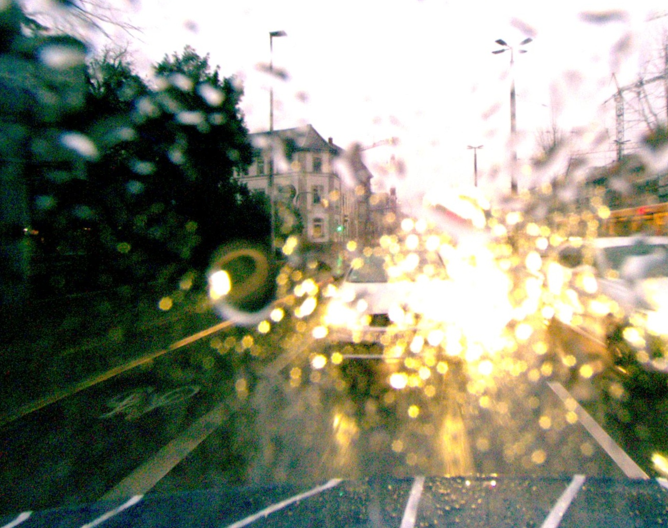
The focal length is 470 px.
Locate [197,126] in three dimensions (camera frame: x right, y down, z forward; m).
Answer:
(-3.59, -3.79, 13.69)

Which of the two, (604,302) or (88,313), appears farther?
(88,313)

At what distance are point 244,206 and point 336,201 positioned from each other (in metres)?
41.9

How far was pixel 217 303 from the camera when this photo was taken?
1146 cm

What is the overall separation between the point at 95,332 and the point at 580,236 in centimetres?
3717

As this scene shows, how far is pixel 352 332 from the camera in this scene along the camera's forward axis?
553 cm

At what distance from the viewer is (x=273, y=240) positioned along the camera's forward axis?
17.7 metres

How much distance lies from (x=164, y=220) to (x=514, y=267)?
50.4ft

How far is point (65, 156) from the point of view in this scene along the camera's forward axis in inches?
272

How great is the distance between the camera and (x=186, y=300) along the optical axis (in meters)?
10.1

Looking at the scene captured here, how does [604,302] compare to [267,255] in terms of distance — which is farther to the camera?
[267,255]

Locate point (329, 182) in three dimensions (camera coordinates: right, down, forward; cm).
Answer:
(-10, -991, 5746)

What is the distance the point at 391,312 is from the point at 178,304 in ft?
18.1

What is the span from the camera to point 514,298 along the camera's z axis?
10175 mm

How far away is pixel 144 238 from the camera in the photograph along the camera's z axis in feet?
38.6

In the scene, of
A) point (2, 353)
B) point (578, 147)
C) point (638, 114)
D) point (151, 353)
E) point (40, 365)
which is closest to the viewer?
point (2, 353)

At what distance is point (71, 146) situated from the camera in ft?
22.8

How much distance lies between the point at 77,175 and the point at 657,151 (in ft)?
37.4

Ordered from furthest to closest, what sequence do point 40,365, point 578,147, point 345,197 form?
1. point 345,197
2. point 578,147
3. point 40,365

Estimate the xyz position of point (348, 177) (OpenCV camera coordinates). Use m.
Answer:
(2.64, -12.60, 69.22)

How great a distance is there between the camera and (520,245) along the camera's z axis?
25449 mm

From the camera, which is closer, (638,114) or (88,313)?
(88,313)

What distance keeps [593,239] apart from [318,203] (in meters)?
33.0
